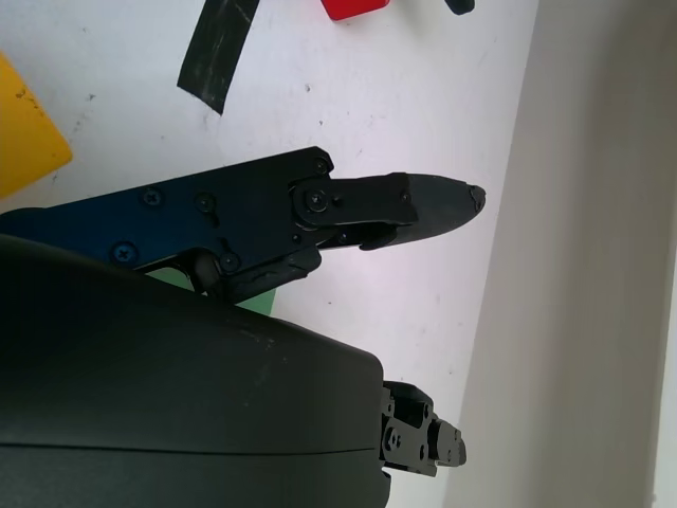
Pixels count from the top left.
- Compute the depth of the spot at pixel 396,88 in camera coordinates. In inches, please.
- 15.0 inches.
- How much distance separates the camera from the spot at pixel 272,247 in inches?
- 3.4 inches.
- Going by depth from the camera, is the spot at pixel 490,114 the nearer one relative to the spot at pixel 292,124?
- No.
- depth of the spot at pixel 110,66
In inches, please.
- 6.9 inches.
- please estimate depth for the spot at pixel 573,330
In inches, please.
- 25.2 inches.
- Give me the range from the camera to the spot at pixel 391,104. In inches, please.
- 14.9 inches.
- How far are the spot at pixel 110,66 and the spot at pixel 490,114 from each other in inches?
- 22.0 inches.
